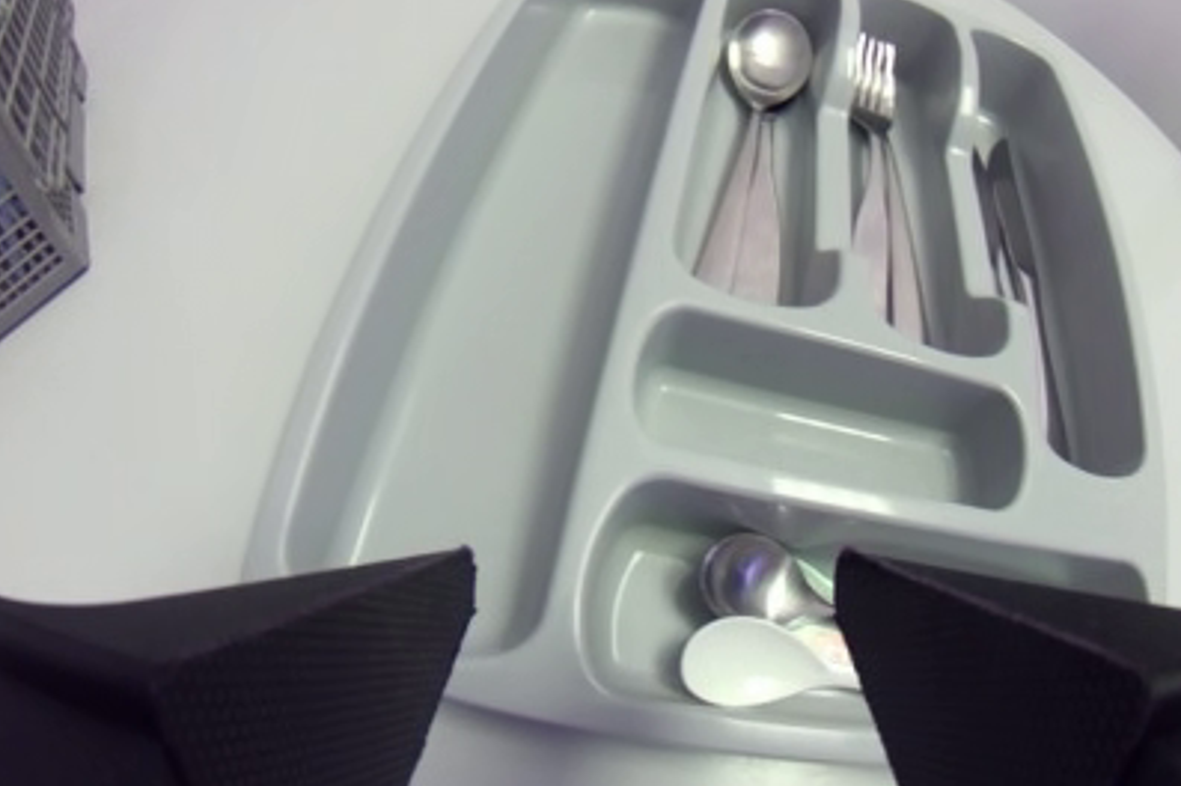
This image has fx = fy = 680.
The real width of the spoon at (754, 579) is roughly 0.9 in.
